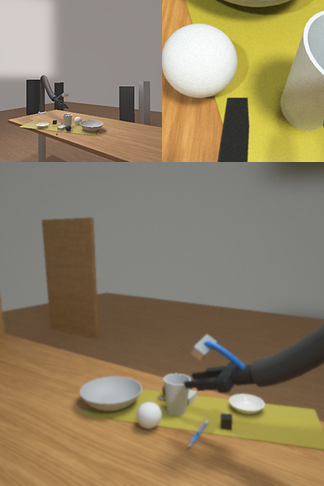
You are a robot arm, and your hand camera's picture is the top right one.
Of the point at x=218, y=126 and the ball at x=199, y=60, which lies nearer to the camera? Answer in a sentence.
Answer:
Between the point at x=218, y=126 and the ball at x=199, y=60, the one that comes first in depth is the ball at x=199, y=60.
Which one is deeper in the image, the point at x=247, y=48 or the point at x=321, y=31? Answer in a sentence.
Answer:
Given the point at x=321, y=31 and the point at x=247, y=48, the farther one from the lens is the point at x=247, y=48.
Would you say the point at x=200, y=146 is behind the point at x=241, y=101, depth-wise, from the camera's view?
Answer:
Yep.
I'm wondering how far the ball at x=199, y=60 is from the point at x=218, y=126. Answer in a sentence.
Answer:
The ball at x=199, y=60 lies at a distance from the point at x=218, y=126 of about 2.9 inches.
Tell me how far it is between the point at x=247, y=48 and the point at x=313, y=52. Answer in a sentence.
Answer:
The actual distance between the point at x=247, y=48 and the point at x=313, y=52 is close to 3.4 inches.
